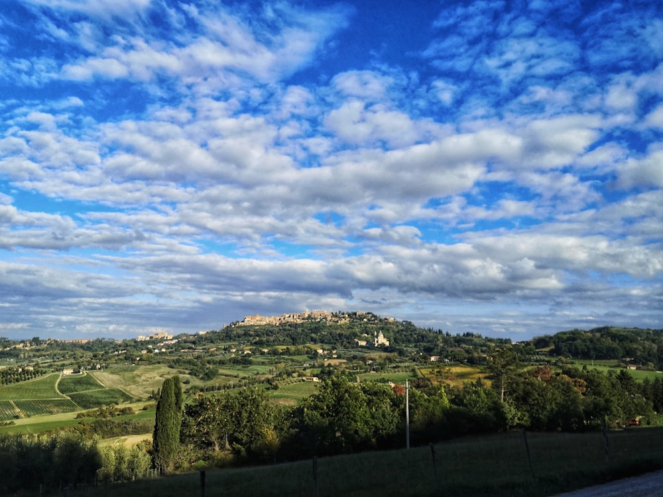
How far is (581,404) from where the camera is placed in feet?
239

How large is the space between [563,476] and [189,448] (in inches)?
2344

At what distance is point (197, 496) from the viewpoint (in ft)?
79.0

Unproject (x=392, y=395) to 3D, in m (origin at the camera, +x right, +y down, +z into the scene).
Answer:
(10.09, 24.17, 72.12)

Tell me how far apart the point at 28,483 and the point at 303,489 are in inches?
1491

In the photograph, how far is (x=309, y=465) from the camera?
3628 centimetres

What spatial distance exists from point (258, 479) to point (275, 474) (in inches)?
90.6

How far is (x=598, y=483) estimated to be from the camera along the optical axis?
18781mm

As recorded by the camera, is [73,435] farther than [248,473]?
Yes

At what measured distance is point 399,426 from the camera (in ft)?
208

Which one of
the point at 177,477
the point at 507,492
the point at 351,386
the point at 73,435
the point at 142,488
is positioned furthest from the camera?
the point at 351,386

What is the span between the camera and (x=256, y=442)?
210 feet

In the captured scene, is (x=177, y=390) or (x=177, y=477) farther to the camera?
(x=177, y=390)

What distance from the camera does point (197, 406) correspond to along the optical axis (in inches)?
2896

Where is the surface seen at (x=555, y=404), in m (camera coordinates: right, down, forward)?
(35.96, 25.09, 70.44)

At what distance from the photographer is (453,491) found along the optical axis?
17688 millimetres

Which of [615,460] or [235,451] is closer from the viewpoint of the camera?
[615,460]

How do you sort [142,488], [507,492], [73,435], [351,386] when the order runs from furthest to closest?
[351,386]
[73,435]
[142,488]
[507,492]

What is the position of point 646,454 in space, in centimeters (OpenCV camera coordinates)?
(1770, 1158, 2466)

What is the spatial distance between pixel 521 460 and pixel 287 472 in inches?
624

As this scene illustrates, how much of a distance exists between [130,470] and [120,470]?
175cm

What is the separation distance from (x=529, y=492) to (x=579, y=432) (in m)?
60.5

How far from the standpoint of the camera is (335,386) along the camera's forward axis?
225ft
